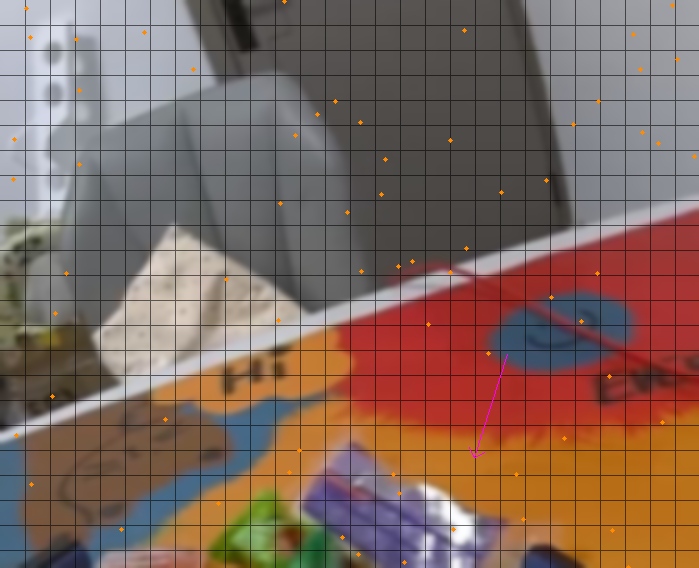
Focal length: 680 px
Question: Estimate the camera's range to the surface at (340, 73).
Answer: roughly 1.846 m

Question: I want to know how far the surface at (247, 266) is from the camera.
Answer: roughly 1.067 m

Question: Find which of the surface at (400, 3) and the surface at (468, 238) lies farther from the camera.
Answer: the surface at (468, 238)

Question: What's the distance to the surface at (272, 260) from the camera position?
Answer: roughly 1.056 m

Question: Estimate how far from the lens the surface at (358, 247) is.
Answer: roughly 0.951 m

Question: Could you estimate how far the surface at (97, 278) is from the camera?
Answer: roughly 1.014 m

